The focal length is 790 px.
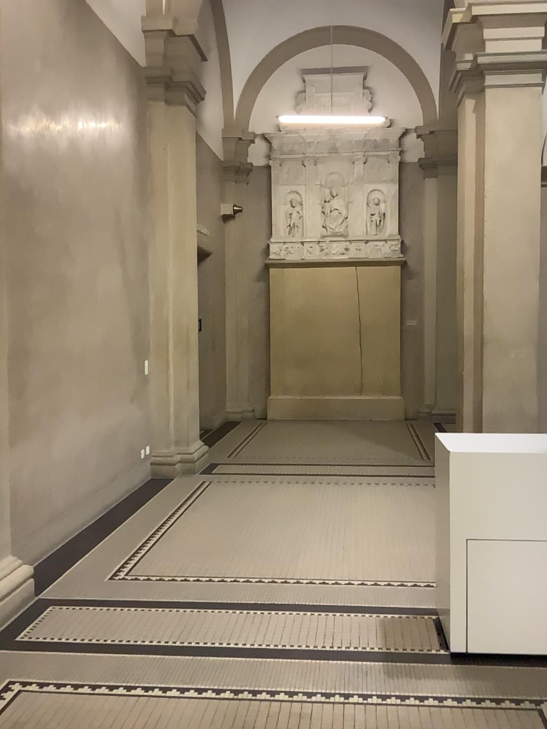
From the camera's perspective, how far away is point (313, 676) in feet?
11.7

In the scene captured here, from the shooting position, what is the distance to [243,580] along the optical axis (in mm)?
4869

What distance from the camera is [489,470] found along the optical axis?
3718mm

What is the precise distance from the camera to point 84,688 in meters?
3.52

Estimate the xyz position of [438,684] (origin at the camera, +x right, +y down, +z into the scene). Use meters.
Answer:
(0.73, 1.42, 3.50)

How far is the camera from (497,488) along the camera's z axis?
372 centimetres

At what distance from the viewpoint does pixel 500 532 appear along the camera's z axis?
3.73 m

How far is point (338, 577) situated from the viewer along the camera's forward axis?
4.88 metres

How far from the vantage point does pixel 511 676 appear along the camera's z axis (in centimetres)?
358

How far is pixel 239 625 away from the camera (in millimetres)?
4213
